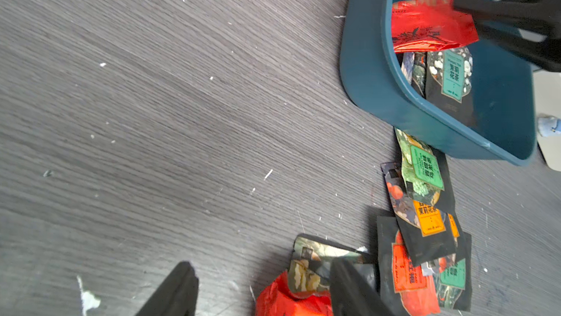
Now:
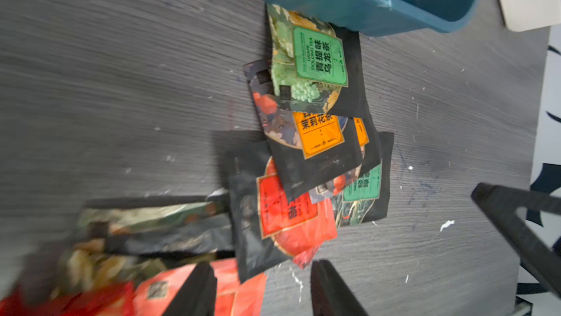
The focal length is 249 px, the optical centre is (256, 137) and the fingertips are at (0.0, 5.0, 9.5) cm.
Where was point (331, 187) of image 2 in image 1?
[437, 265]
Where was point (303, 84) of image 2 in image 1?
[419, 182]
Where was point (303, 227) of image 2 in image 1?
[418, 293]
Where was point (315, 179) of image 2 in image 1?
[429, 254]
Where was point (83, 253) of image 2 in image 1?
[300, 266]
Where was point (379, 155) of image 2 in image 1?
[465, 250]
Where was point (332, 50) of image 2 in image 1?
[432, 163]
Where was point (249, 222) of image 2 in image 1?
[387, 276]
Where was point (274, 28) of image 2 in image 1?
[400, 144]
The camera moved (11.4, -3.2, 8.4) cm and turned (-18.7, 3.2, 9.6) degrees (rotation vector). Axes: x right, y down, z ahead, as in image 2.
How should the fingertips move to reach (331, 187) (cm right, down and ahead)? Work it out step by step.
Same point in image 1: (437, 265)
Lens distortion: small
With the camera's turn undone = (437, 265) rotated by (18.7, -3.2, -9.6) degrees = (413, 146)
Shift in x = 413 − 331 = 82 px
Pixels from centre = 413 − 256 = 157 px
Depth = (focal length × move right − pixels from centre × move ahead) ÷ shift = (249 × 11.4 − 157 × 8.4) ÷ 82 = (2838.6 − 1318.8) ÷ 82 = 1519.8 ÷ 82 = 18.5 cm
Right of the camera ≈ 5.6 cm
Down from the camera ≈ 3.5 cm
From the fingertips = (right, down, depth) − fingertips = (5.6, 3.5, 18.5) − (0.0, 5.0, 9.5) = (5.6, -1.5, 9.0) cm
Between the fingers? no
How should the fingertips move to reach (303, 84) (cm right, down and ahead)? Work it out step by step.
Same point in image 1: (419, 182)
Lens distortion: small
With the camera's turn undone = (419, 182) rotated by (18.7, -3.2, -9.6) degrees = (400, 74)
Shift in x = 400 − 303 = 97 px
Pixels from centre = 400 − 256 = 144 px
Depth = (focal length × move right − pixels from centre × move ahead) ÷ shift = (249 × 11.4 − 144 × 8.4) ÷ 97 = (2838.6 − 1209.6) ÷ 97 = 1629 ÷ 97 = 16.8 cm
Right of the camera ≈ 3.2 cm
Down from the camera ≈ -3.4 cm
From the fingertips = (right, down, depth) − fingertips = (3.2, -3.4, 16.8) − (0.0, 5.0, 9.5) = (3.2, -8.4, 7.3) cm
Between the fingers? no
